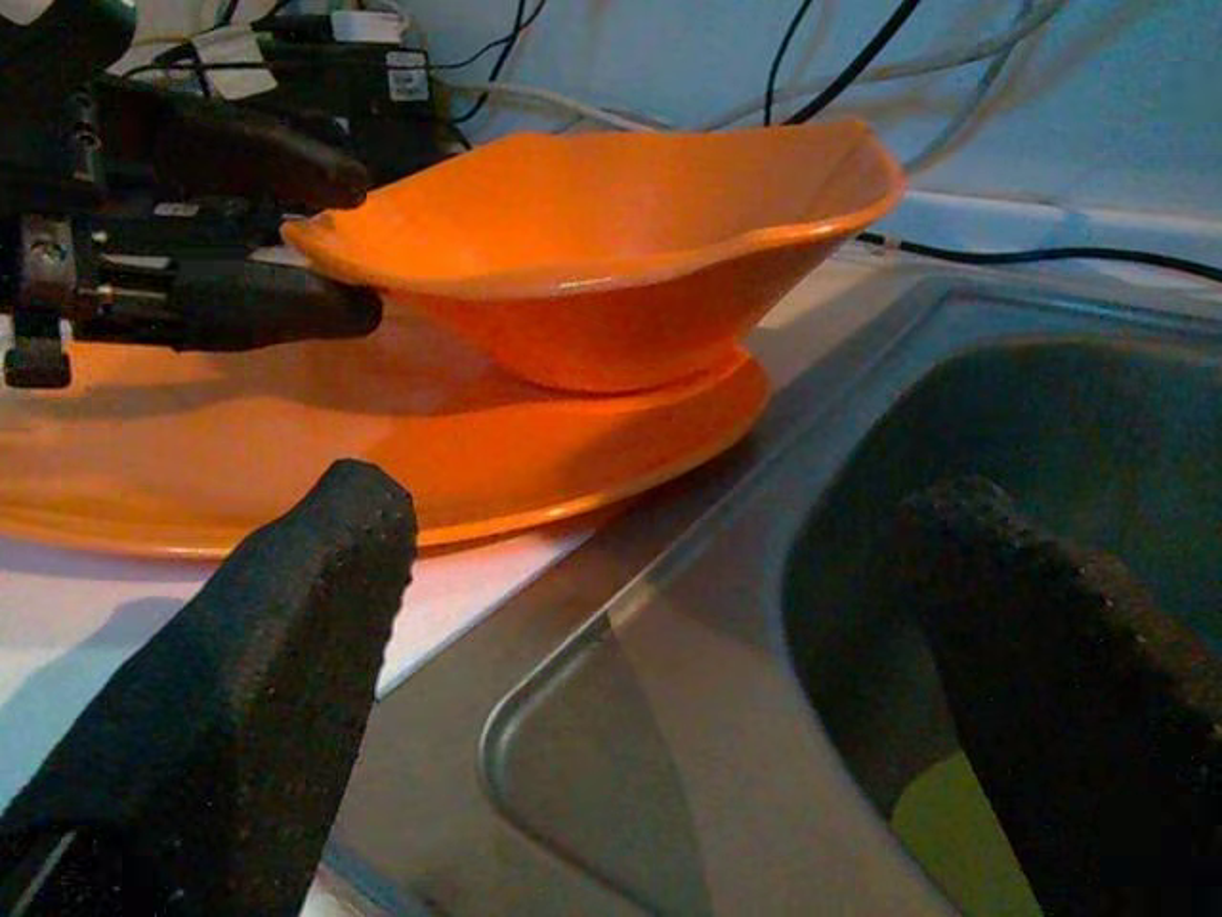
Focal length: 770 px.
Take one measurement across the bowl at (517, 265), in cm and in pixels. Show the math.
True size ≈ 14.8 cm
Edge pixels: (329, 273), (828, 253)
Size in pixels = √((828 - 329)² + (273 - 253)²) = 499 px
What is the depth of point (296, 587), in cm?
7.1
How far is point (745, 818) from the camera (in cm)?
12.4
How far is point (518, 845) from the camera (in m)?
0.120
